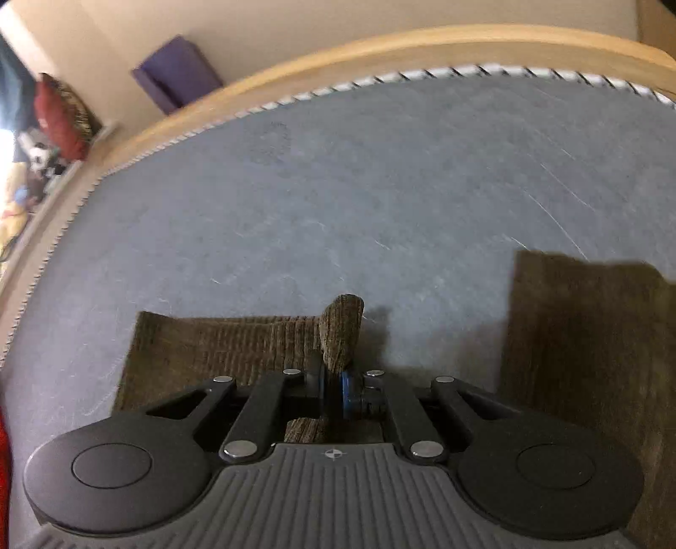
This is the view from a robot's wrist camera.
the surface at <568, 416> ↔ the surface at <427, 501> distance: 88mm.
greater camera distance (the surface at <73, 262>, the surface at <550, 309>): The surface at <73, 262>.
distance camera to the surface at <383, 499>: 45mm.
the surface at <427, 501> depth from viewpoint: 43mm.
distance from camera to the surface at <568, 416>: 89mm.
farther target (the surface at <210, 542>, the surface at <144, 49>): The surface at <144, 49>.
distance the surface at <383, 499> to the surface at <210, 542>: 29mm.
